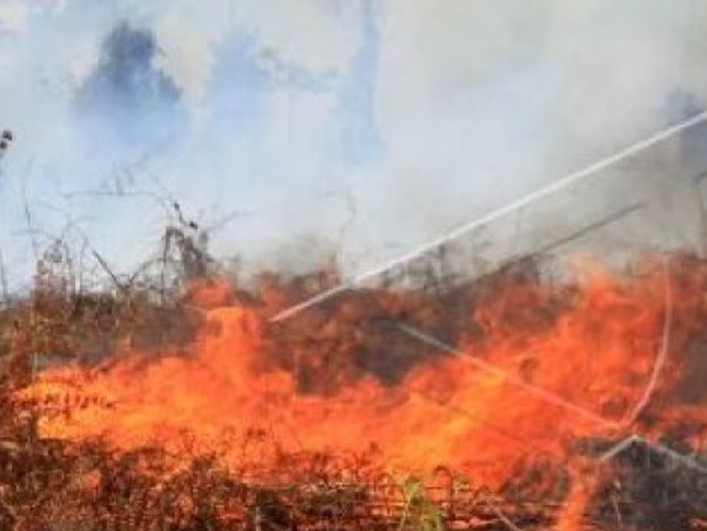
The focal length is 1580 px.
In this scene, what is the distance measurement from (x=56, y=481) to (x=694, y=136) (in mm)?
7168

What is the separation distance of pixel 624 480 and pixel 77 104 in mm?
10754

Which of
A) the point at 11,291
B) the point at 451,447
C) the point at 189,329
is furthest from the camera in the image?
the point at 11,291

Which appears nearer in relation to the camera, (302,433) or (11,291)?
(302,433)

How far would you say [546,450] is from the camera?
7.92m

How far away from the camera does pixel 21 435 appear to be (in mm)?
7286

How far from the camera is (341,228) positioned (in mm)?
12767

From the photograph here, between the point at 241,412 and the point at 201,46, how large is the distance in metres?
7.63

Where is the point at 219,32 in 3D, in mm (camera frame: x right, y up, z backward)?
(-1267, 2219, -15323)

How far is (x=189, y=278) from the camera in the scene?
40.6 ft

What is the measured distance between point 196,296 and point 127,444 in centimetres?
271

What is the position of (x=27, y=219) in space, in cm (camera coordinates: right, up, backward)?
(-300, 42, -1497)

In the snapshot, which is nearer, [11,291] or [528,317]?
[528,317]

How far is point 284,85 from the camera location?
47.3 ft

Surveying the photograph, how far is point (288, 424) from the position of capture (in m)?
8.31

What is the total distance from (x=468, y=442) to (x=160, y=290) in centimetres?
452

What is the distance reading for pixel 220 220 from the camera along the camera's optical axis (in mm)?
13514

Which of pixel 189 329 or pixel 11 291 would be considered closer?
pixel 189 329

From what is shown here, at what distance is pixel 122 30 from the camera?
1695 centimetres

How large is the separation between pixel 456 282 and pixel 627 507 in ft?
11.6

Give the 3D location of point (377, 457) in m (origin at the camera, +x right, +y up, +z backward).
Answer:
(0.12, -0.98, -8.05)

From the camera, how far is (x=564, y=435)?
8002mm

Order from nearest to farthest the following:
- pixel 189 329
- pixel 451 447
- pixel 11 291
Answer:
pixel 451 447, pixel 189 329, pixel 11 291
